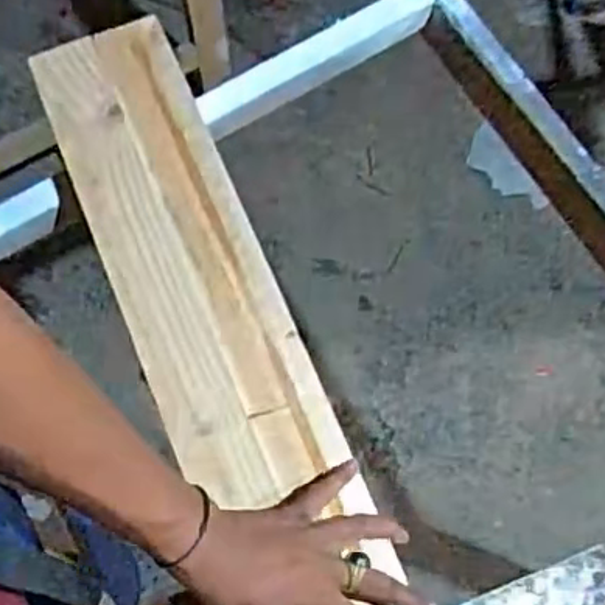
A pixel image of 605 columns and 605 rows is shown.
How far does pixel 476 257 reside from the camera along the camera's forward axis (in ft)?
5.300

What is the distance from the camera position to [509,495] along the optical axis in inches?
56.80

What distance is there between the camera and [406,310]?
5.186 feet

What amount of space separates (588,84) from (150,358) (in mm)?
1555

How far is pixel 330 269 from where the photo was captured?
5.332ft

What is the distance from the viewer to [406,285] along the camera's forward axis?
1.605 meters

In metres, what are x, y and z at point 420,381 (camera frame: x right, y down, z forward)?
(0.208, 0.141, 1.522)

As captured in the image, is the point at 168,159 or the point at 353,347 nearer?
the point at 168,159

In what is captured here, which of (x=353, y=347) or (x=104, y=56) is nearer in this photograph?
(x=104, y=56)

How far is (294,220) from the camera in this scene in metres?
1.673

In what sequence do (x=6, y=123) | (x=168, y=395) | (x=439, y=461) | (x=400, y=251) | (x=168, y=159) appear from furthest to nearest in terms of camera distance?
(x=6, y=123)
(x=400, y=251)
(x=439, y=461)
(x=168, y=159)
(x=168, y=395)

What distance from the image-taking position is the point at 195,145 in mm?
770

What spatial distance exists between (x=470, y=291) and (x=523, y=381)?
191mm

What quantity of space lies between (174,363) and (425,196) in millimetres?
1062

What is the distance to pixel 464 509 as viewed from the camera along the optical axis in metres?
1.430

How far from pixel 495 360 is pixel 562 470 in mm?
224

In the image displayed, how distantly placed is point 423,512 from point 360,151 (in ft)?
2.283

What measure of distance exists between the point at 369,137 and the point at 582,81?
56.2 cm

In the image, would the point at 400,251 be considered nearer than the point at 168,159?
No

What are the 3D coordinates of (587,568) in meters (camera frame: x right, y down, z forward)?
(0.205, 0.190, 0.603)

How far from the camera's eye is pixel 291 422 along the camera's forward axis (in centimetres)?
65.4

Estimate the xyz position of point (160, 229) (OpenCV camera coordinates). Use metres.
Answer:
(-0.116, -0.058, 0.722)

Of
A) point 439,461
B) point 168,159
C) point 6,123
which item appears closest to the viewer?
point 168,159
